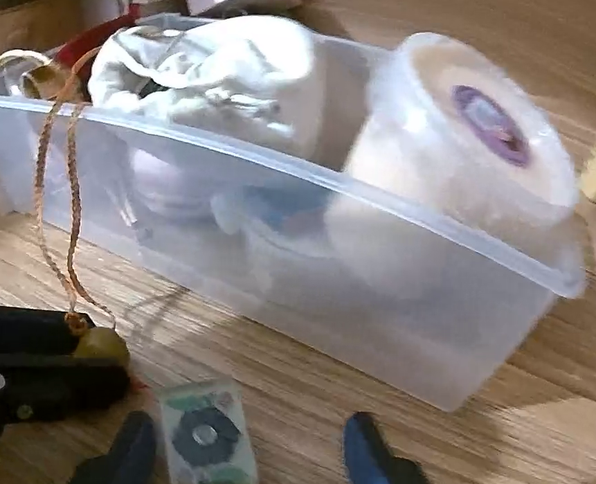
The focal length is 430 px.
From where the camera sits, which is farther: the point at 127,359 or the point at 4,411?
the point at 127,359

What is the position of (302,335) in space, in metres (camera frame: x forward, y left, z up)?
(0.153, -0.002, -0.034)

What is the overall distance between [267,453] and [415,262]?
74 millimetres

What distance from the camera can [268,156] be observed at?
11.2 cm

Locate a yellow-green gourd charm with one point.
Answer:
[100, 345]

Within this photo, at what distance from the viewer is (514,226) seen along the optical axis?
94 mm

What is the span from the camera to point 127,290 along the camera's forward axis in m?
0.168

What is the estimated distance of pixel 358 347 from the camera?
14.2 cm

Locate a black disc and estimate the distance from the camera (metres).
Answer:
[209, 439], 0.112 metres

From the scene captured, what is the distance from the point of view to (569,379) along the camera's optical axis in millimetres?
157

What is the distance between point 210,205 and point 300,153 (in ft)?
0.107

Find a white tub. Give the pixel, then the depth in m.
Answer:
(462,148), 0.092 m

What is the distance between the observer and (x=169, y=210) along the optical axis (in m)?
0.144

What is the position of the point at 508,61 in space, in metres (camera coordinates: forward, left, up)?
(0.309, -0.179, 0.158)

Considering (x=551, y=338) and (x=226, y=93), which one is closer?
(x=226, y=93)

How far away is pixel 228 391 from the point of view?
12.2 centimetres

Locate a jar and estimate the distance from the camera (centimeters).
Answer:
[25,10], 23.3 centimeters

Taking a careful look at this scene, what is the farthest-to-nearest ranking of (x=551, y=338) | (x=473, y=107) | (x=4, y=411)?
(x=551, y=338) → (x=473, y=107) → (x=4, y=411)

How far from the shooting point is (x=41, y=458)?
107 millimetres

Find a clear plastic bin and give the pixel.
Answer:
[482,370]

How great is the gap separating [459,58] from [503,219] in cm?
5.8
